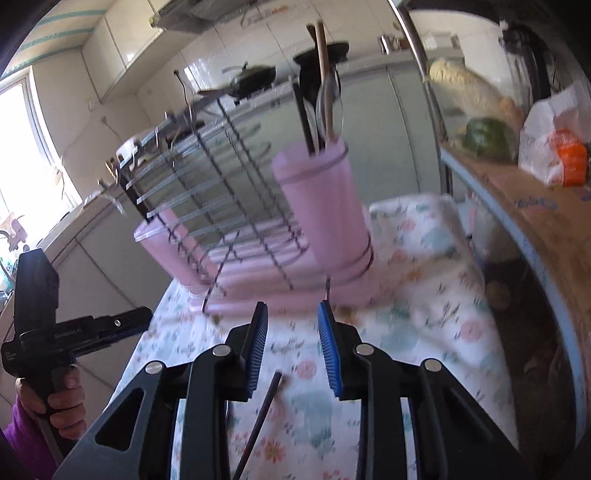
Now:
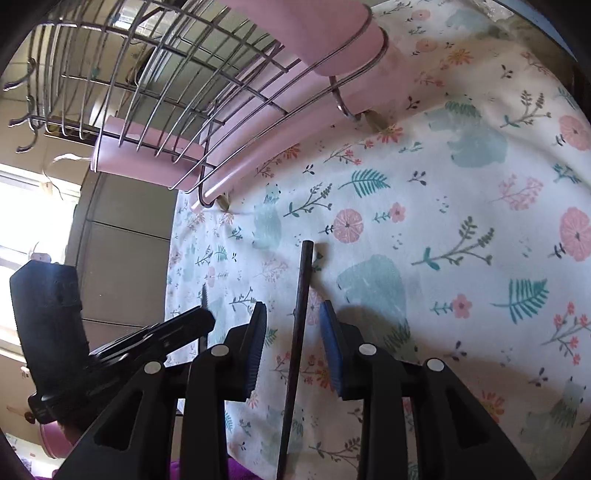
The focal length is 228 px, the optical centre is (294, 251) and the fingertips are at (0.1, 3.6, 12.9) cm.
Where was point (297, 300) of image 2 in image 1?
[263, 405]
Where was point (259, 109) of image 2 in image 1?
[270, 268]
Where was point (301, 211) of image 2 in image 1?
[279, 351]
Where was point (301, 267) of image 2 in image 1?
[271, 386]
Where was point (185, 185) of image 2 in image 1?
[193, 289]
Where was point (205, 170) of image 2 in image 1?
[213, 288]
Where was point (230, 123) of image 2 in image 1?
[245, 265]
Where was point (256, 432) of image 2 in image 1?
out of view
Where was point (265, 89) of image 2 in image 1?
[278, 253]
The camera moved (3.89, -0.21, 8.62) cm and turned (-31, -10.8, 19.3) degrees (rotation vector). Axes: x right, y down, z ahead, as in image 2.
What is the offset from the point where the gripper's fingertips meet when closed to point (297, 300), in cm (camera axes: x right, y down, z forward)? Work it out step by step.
In image 1: (263, 405)
Lens distortion: too large to triangulate
Depth by eye: about 14.1 cm
Right of the camera = (x - centre x) * depth / focal length = (297 - 294) * 14.1 / 228 = 0.2 cm
Down from the camera = (y - centre y) * depth / focal length = (300 - 251) * 14.1 / 228 = 3.0 cm
From the fingertips = (right, down, depth) - fingertips = (0.2, 3.0, 14.1) - (0.1, 3.6, 12.9) = (0.1, -0.6, 1.2) cm
Is that point where the fingertips would close? maybe
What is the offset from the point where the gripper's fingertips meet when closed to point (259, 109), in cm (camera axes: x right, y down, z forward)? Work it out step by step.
In image 1: (270, 268)
Lens distortion: too large to triangulate
Depth by eye: about 13.2 cm
Right of the camera: about -2.4 cm
Down from the camera: about -9.6 cm
From the fingertips = (right, down, depth) - fingertips = (-2.4, -9.6, 13.2) - (0.1, 3.6, 12.9) = (-2.5, -13.2, 0.3) cm
Is that point where the fingertips would close? no
